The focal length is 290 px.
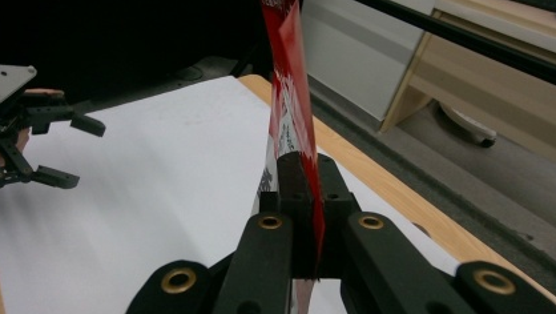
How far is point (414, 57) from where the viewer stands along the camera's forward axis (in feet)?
4.417

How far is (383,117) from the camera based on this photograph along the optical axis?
62.99 inches

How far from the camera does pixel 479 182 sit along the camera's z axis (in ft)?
4.751

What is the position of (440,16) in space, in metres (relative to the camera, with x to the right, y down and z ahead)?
(0.675, -0.581, 1.187)

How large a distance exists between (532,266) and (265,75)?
154.7 centimetres

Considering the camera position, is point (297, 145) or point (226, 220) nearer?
point (297, 145)

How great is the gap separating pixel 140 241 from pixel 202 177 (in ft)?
0.449

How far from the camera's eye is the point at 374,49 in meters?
1.470

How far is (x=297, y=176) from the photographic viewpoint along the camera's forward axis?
0.091 meters

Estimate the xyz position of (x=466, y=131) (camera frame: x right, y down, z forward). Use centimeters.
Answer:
(115.3, -15.9, 176.0)

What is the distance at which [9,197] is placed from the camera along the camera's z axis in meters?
0.407

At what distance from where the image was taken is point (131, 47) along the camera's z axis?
1239mm

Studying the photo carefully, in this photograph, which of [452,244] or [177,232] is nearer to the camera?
[177,232]

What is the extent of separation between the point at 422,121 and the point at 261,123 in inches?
59.20

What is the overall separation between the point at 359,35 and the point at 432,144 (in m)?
0.734

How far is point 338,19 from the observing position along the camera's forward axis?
1.546m

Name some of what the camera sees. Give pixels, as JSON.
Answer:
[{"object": "packet", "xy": [287, 97]}]

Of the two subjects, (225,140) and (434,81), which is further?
(434,81)
